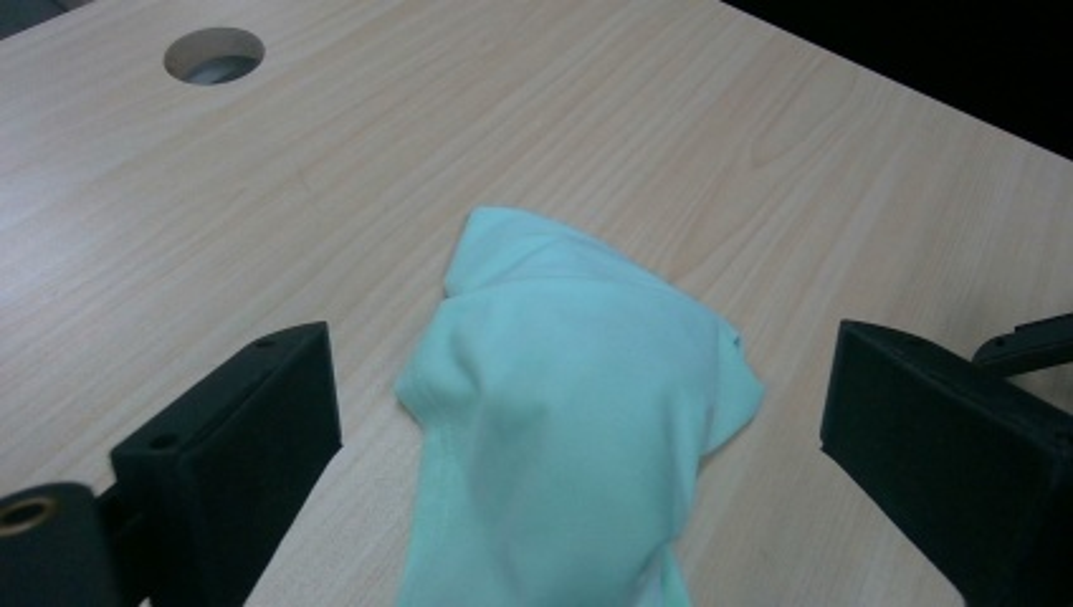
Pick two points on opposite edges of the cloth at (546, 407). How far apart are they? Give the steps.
True span ≈ 12.6 cm
Edges: (406, 407), (757, 407)
Span in the image = 757 - 406 = 351 px
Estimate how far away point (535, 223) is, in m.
0.233
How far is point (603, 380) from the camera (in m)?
0.143
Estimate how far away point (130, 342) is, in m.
0.202
